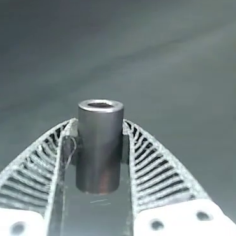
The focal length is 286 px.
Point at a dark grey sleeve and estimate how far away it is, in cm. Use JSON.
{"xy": [98, 143], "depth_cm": 11.9}
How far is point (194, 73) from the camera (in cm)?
30.4
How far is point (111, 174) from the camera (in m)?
0.124
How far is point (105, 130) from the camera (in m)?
0.118
